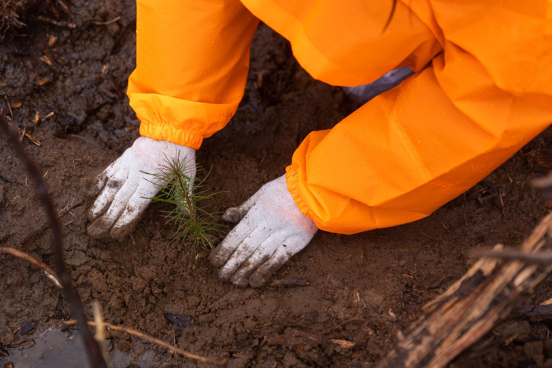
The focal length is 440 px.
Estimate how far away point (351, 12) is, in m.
0.529
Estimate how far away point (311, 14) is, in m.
0.542
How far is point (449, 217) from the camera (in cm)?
73.6
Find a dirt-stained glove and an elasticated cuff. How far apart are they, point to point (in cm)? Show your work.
Dirt-stained glove: pixel (262, 236), depth ≈ 68.5 cm
Elasticated cuff: pixel (170, 134), depth ≈ 66.8 cm
Difference across the image ≈ 21.1 cm
Depth difference = 68.5 - 66.8 = 1.7 cm
Total distance = sqrt(difference across the image^2 + depth difference^2) = sqrt(21.1^2 + 1.7^2) = 21.2 cm
